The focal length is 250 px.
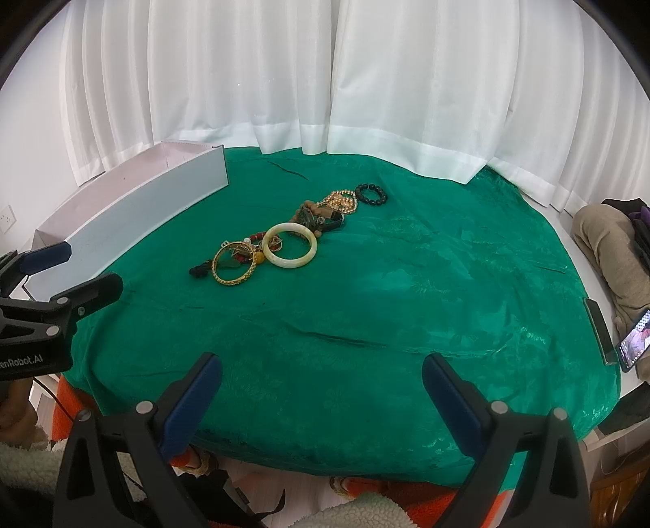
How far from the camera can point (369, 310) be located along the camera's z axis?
0.31 meters

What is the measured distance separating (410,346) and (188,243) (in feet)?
1.25

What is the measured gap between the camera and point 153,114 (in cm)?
59.1

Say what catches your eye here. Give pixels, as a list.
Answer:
- wall socket (6, 218)
- lit phone (633, 339)

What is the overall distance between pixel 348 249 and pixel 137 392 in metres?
0.36

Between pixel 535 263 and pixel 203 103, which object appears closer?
pixel 535 263

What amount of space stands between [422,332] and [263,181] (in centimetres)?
48.7

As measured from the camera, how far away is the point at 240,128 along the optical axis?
2.280 feet

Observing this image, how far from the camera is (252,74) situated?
0.54 metres

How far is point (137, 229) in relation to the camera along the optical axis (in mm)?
392

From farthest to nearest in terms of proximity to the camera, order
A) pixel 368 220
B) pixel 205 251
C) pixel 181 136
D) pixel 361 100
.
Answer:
pixel 181 136 → pixel 361 100 → pixel 368 220 → pixel 205 251

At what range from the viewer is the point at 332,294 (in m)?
0.33

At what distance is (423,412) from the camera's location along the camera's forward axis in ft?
0.73

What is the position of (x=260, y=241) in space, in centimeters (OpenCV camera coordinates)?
(-10.0, -6.2, 39.6)

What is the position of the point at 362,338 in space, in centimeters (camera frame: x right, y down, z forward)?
(4.6, 6.8, 28.4)

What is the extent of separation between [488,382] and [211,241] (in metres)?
0.46

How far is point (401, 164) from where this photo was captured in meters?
0.68

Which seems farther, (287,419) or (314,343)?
(314,343)
